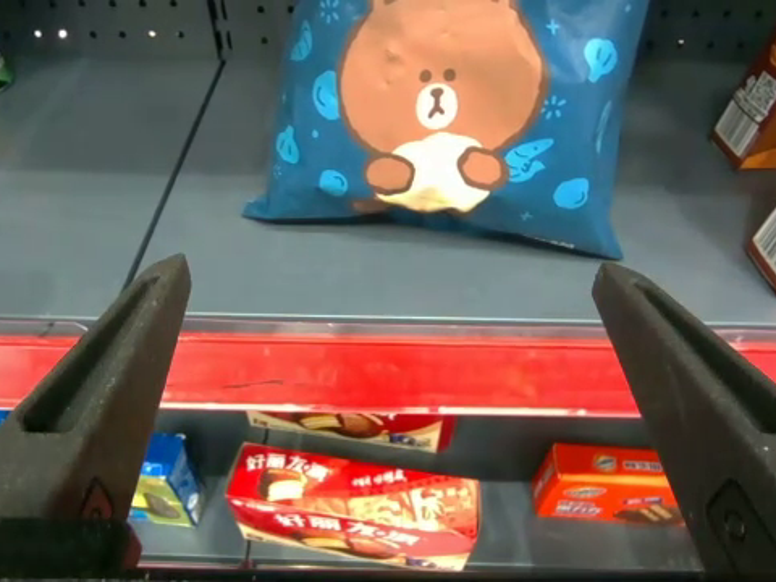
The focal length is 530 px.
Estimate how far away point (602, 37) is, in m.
0.224
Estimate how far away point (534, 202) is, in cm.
26.1
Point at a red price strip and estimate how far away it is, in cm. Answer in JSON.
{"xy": [377, 372], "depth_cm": 27.3}
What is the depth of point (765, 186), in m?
0.353
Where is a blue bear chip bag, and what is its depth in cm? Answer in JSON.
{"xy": [442, 97], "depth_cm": 23.3}
